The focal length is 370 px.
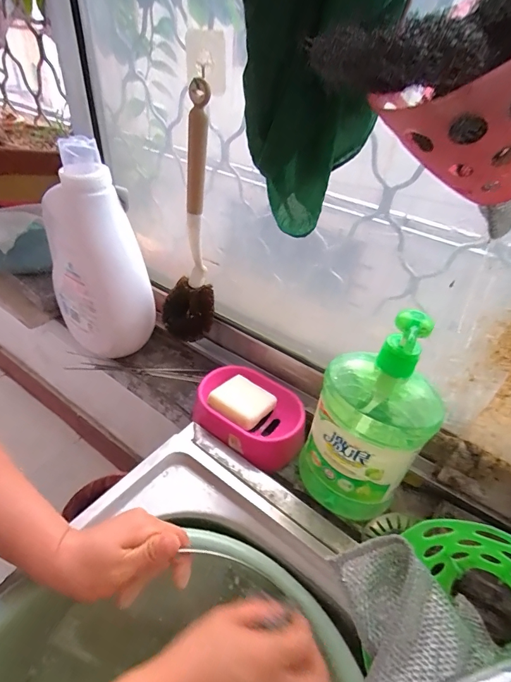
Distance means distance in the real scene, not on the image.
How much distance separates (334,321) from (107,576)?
19.89 inches

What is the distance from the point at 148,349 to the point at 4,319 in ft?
2.934

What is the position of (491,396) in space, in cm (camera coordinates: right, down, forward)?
(25.0, 5.9, 39.6)

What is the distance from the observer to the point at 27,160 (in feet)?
1.987

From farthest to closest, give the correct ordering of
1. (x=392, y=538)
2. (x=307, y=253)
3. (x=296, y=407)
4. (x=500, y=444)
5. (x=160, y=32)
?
(x=160, y=32) > (x=307, y=253) > (x=296, y=407) > (x=500, y=444) > (x=392, y=538)

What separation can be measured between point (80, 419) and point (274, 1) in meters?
1.257

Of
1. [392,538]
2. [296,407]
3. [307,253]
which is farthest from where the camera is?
[307,253]

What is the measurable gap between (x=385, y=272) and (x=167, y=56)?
36.00 inches

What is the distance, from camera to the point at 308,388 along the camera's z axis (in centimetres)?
54.6

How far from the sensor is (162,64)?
1.038m

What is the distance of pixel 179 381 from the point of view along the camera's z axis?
606mm

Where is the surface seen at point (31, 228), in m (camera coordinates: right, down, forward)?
(-0.377, -0.191, 0.631)

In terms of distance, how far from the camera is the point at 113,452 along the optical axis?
1.184 m

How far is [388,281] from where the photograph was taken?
563 mm

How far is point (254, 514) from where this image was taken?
426 millimetres

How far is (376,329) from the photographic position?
2.077ft

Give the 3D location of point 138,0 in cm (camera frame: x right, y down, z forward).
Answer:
(-20.1, -58.8, 64.5)

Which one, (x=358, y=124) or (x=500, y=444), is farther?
(x=500, y=444)

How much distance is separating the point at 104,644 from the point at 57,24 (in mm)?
734

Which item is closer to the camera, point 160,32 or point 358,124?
point 358,124

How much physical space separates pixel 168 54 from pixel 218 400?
1.002m

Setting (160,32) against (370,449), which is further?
(160,32)

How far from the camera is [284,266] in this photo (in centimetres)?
67.9
